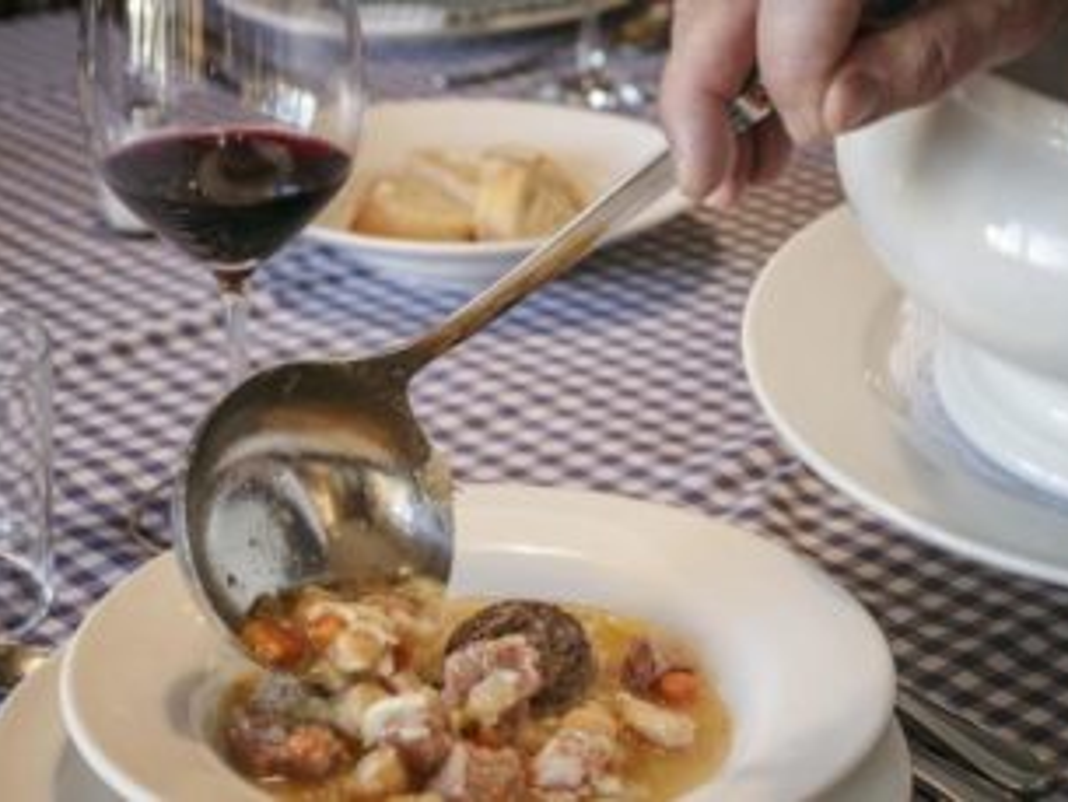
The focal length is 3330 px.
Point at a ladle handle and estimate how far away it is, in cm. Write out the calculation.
Pixel: (576, 236)
Edge pixels: (407, 365), (765, 92)
Size in pixels = √((765 − 407)² + (365 − 92)²) = 450 px
True size ≈ 16.5 cm
Depth = focal length × true size / size in pixels = 3330 × 16.5 / 450 = 122.1 cm
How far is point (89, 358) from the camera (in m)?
1.412
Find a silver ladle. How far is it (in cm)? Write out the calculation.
Pixel: (355, 439)
Edge pixels: (194, 586), (754, 89)
Size in pixels = √((754 − 194)² + (586 − 89)²) = 749 px
True size ≈ 26.4 cm
Depth = focal length × true size / size in pixels = 3330 × 26.4 / 749 = 117.4 cm
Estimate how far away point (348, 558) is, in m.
1.168
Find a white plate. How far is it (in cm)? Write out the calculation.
Pixel: (470, 134)
Edge pixels: (306, 229), (663, 141)
Size in pixels = √((663 − 306)² + (229 − 141)²) = 368 px
True size ≈ 17.7 cm
Depth = focal length × true size / size in pixels = 3330 × 17.7 / 368 = 160.2 cm
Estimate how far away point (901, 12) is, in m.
1.160
